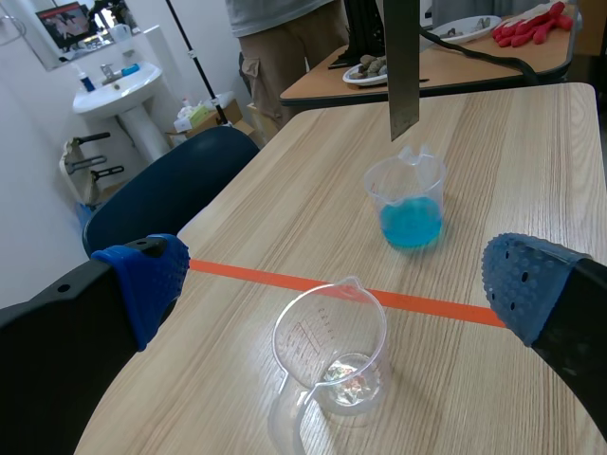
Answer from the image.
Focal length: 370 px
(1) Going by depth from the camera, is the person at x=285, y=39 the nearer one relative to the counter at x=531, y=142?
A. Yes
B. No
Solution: B
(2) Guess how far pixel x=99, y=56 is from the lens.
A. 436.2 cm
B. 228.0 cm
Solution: B
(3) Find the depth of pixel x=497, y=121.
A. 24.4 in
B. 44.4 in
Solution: A
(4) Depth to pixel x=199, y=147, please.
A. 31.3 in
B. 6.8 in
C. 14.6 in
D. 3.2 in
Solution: A
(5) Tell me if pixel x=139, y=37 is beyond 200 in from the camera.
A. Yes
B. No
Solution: B
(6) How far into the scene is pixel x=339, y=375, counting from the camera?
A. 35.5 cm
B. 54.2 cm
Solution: A
